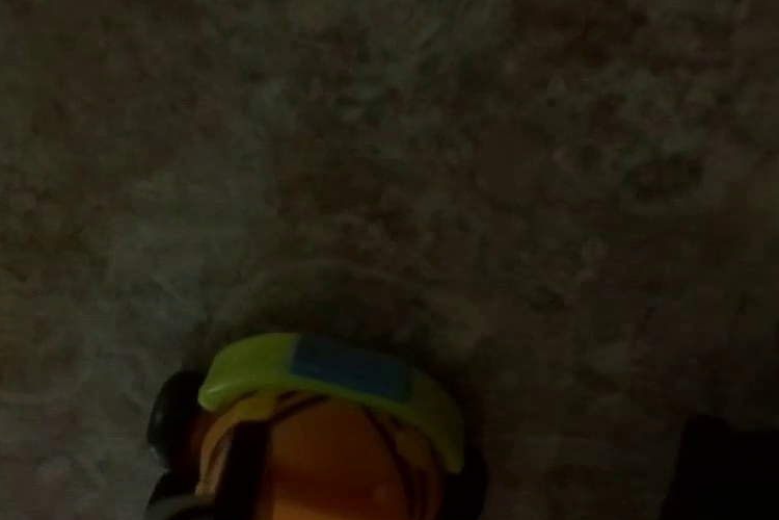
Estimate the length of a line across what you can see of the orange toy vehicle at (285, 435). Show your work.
Physical span ≈ 9.6 cm
Opposite edges: (164, 385), (477, 516)
Span in pixels = sqrt((477 - 164)^2 + (516 - 385)^2) = 339 px
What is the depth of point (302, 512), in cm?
17.6
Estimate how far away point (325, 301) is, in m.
0.213
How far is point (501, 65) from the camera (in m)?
0.172
